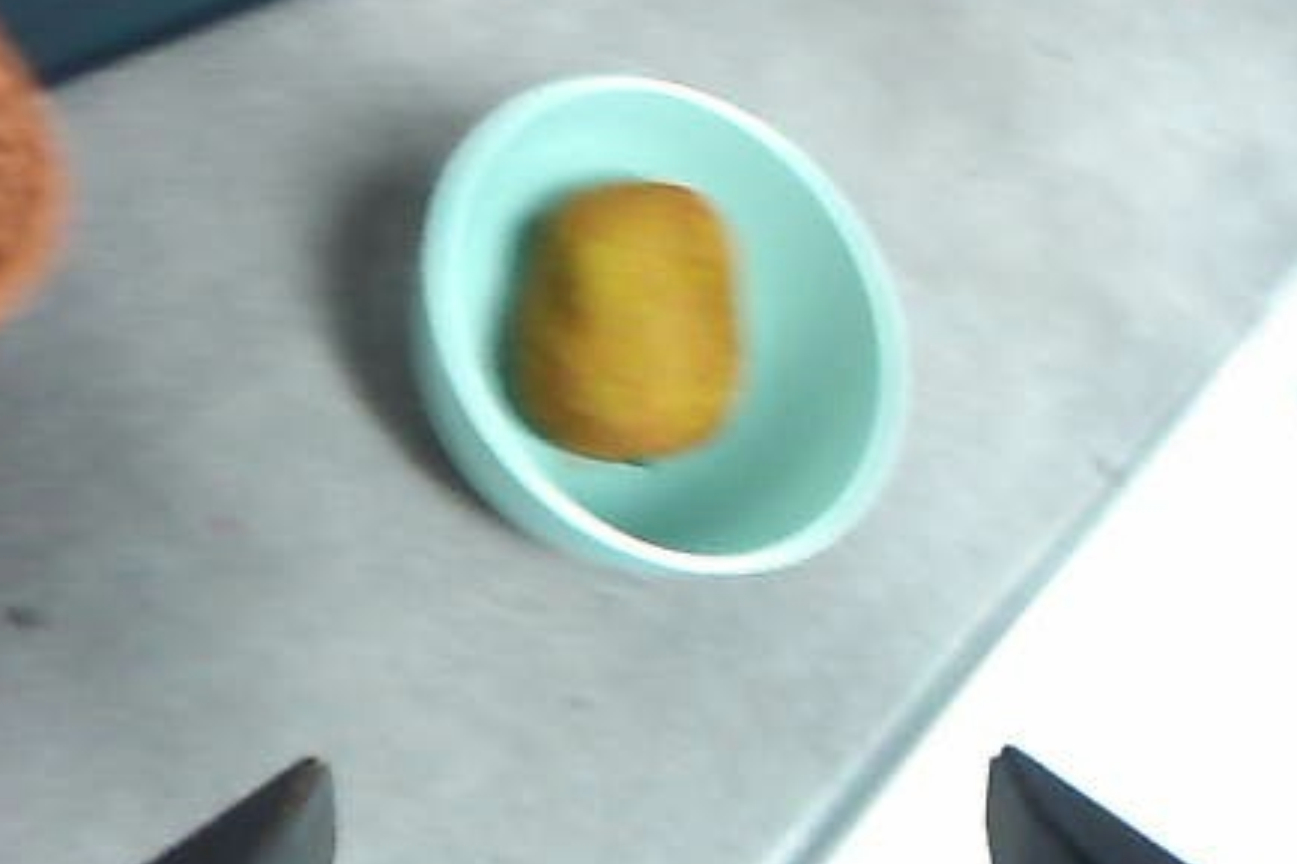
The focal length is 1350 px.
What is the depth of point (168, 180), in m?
0.315
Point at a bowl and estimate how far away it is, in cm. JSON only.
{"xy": [838, 390], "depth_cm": 33.6}
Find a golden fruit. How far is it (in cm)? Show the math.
Pixel: (629, 318)
Edges: (627, 180), (627, 461)
Size in pixels = 461 - 180 = 281 px
Actual size ~ 6.9 cm
Depth = focal length * actual size / size in pixels = 1350 * 6.9 / 281 = 33.1 cm
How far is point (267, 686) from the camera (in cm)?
29.1
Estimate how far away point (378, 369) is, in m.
0.327
